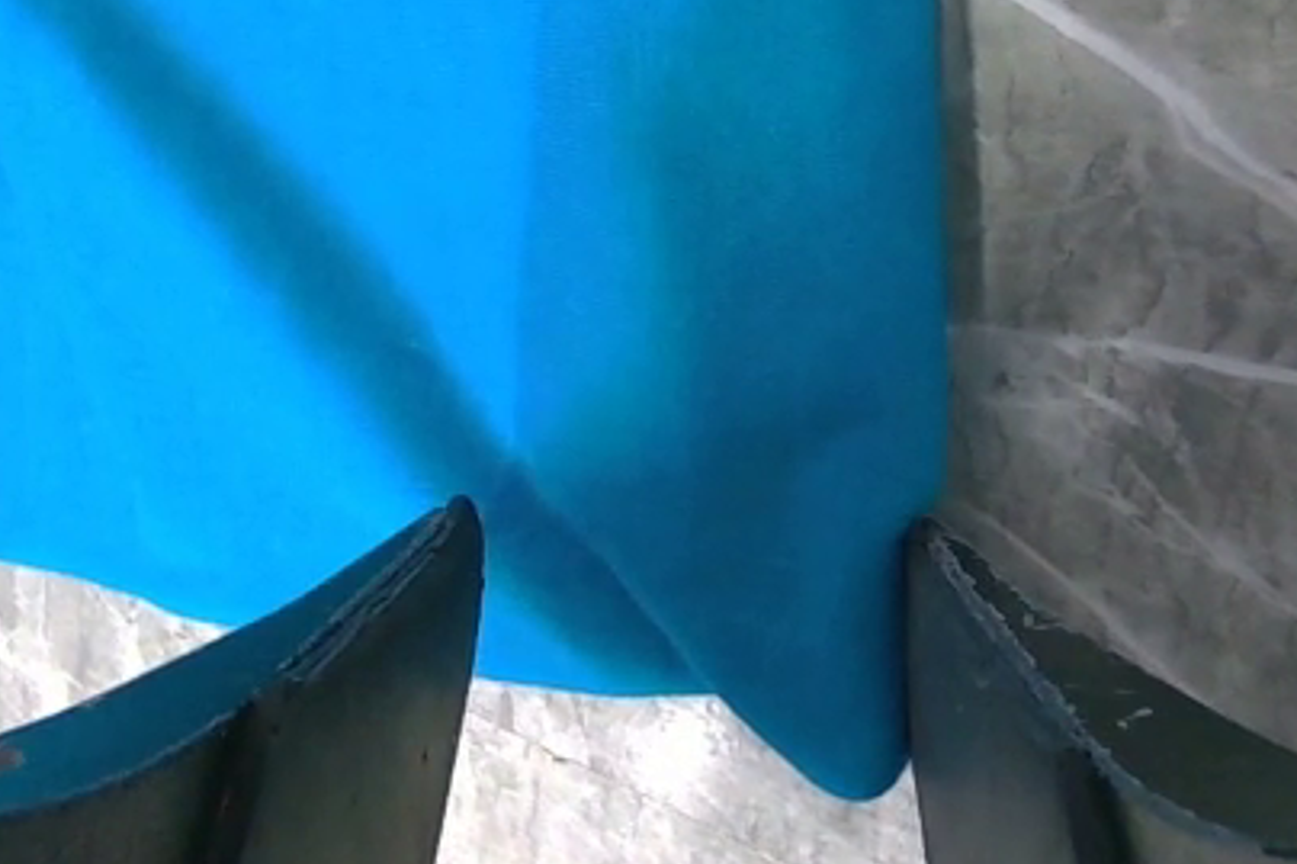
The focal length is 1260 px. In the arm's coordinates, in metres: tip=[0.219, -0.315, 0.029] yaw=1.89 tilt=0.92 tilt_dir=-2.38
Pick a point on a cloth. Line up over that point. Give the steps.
Cloth: at (325, 78)
Where the gripper would land: (687, 542)
Error right in the picture: about -0.058 m
Error up in the picture: about 0.058 m
Picture right, in the arm's axes = (cos(yaw), sin(yaw)) = (cos(1.89), sin(1.89)) = (-0.314, 0.949)
Picture up, in the arm's axes = (-sin(yaw), cos(yaw)) = (-0.949, -0.314)
Move = error right * picture right + error up * picture up = -0.058 * (-0.314, 0.949) + 0.058 * (-0.949, -0.314) = (-0.037, -0.073) m
Goal = tip + move = (0.219, -0.315) + (-0.037, -0.073) = (0.182, -0.388) m
Length of the move = sqrt((-0.037)^2 + (-0.073)^2) = 0.082 m
Lined up before moving (within 0.02 m)? 0.082 >= 0.02, so no
